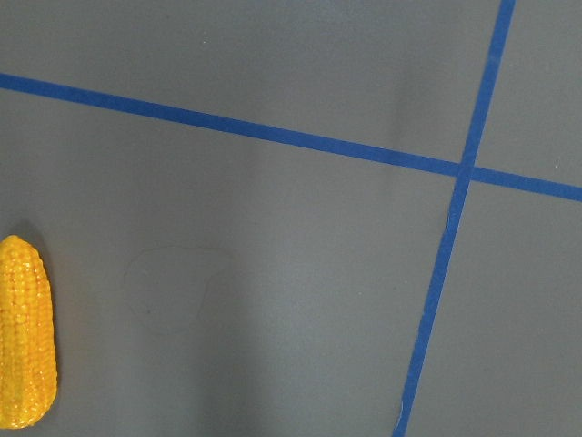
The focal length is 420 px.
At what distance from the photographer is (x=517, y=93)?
0.296m

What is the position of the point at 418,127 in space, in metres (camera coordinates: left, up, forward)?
(-0.091, 0.064, 0.300)

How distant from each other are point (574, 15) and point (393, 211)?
0.183 meters

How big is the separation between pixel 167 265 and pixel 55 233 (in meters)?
0.085

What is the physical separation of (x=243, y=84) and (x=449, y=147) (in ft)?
0.505

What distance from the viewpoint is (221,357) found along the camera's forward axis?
32.4 cm

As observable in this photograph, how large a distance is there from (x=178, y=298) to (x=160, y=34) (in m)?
0.189

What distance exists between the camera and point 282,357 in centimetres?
32.4

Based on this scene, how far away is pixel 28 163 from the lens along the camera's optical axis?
301mm

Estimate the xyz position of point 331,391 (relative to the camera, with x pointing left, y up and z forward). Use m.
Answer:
(-0.032, -0.137, 0.329)

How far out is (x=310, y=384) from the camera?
1.076 feet

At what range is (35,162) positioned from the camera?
30.1cm

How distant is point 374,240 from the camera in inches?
12.26

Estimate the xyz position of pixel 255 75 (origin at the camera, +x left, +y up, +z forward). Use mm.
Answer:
(25, 99, 294)

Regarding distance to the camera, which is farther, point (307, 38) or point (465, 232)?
point (465, 232)

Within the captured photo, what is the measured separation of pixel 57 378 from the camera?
32.5 centimetres

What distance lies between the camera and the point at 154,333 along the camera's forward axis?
0.320m

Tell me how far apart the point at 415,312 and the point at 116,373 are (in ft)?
0.770

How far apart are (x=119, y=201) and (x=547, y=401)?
0.365m

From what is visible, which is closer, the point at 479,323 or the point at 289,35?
the point at 289,35

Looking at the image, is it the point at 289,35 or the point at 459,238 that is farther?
the point at 459,238
